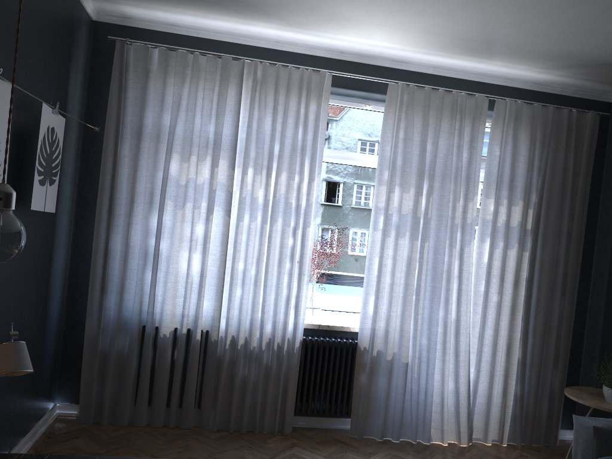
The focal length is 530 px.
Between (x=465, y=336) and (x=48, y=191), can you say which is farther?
(x=465, y=336)

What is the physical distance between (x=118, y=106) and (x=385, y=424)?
3.14 metres

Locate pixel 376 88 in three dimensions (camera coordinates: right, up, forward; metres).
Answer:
(0.56, 1.20, 4.26)

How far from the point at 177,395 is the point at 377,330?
5.19ft

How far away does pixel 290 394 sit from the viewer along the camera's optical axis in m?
4.02

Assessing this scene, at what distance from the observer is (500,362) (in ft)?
14.0

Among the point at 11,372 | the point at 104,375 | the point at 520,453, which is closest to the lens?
the point at 11,372

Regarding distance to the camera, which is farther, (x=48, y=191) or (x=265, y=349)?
(x=265, y=349)

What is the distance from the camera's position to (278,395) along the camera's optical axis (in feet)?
13.1

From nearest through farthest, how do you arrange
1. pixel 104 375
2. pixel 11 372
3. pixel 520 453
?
pixel 11 372
pixel 104 375
pixel 520 453

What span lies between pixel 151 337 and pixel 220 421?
822 mm

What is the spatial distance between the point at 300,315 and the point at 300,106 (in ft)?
5.14

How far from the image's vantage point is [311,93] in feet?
13.2

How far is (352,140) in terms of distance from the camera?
447 centimetres

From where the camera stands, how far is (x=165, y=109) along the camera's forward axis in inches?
153

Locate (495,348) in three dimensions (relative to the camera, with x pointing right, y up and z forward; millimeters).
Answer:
(1527, -887, 4266)

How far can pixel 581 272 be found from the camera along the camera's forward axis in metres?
4.59

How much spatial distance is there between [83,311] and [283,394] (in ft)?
5.35

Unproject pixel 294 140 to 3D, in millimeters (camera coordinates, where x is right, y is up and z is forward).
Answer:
(-83, 726, 3960)

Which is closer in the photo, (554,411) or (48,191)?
(48,191)

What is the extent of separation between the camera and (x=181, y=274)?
155 inches

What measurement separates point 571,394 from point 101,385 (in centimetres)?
339

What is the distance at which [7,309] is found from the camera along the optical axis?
2882 mm
